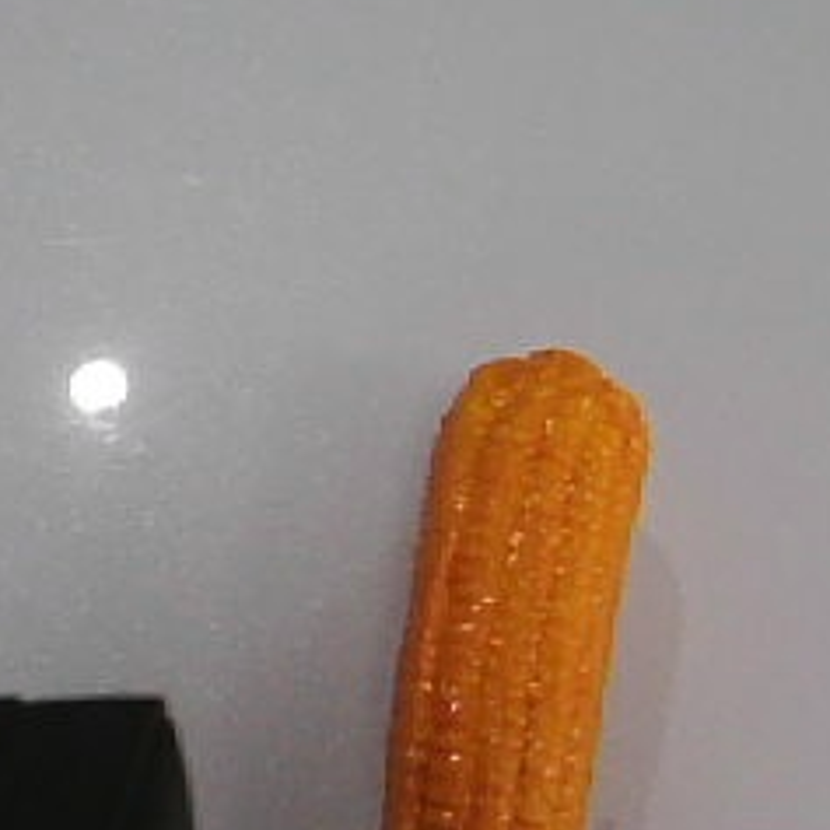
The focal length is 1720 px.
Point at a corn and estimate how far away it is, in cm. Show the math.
Pixel: (544, 443)
Endpoints: (401, 673), (601, 706)
Span in pixels = sqrt((601 - 401)**2 + (706 - 673)**2) = 203 px
Actual span ~ 4.0 cm
Distance from the camera = focal length * actual span / span in pixels = 1720 * 4.0 / 203 = 33.9 cm
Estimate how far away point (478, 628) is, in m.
0.335
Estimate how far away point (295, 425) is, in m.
0.404
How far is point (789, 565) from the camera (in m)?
0.391
